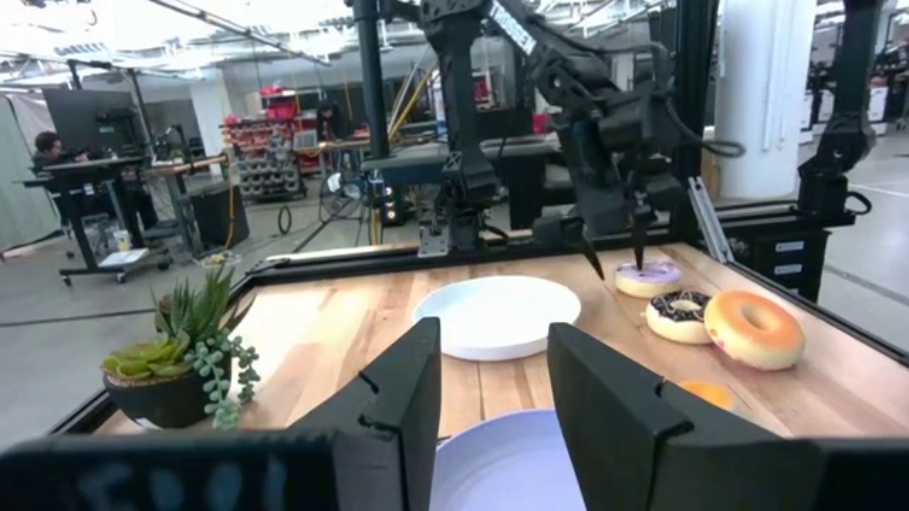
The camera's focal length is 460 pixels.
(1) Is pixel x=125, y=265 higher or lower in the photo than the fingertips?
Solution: Higher.
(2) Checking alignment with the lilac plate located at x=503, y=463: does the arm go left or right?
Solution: Right.
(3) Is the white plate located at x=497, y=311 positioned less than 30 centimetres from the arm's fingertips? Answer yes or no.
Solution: No.
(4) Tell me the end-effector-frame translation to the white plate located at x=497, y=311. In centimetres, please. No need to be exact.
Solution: Right 3 centimetres, down 19 centimetres, forward 40 centimetres.
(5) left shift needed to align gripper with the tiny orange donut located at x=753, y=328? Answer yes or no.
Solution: No.
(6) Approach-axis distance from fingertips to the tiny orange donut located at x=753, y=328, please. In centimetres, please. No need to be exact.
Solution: 26 centimetres.
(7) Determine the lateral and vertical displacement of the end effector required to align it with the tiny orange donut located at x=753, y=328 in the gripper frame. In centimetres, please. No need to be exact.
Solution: Right 24 centimetres, down 13 centimetres.
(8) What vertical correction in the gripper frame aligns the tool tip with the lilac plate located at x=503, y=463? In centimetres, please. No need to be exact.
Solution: Down 18 centimetres.
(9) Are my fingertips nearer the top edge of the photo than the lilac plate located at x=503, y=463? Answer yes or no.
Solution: Yes.
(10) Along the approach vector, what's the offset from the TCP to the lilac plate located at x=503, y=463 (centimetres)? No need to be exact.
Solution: 15 centimetres.
